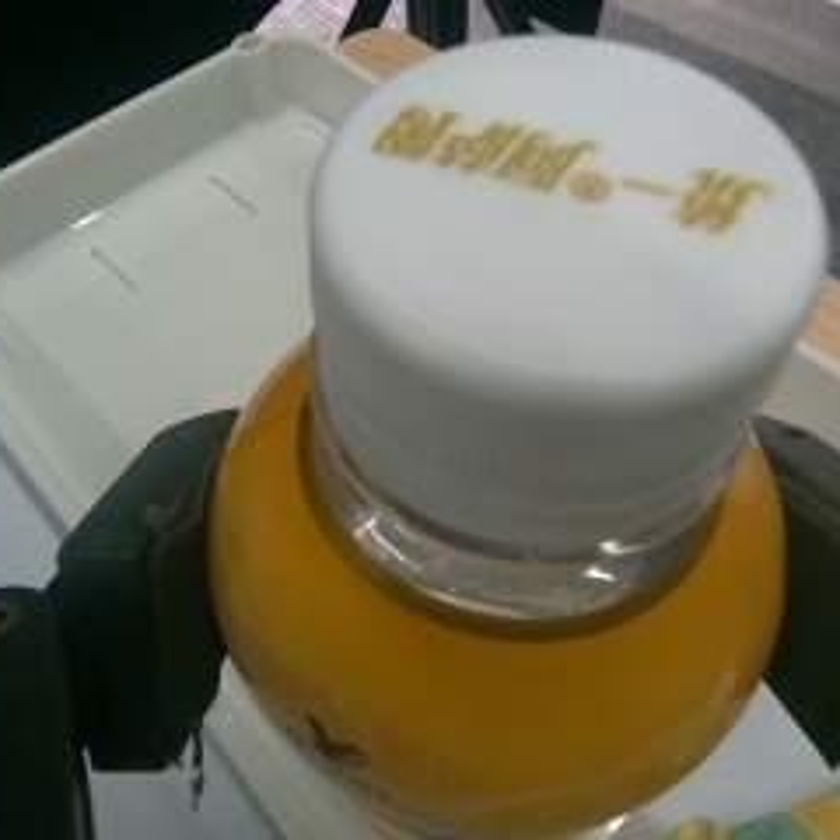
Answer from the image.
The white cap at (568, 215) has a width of 3.3cm.
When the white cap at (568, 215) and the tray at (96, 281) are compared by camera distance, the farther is the tray.
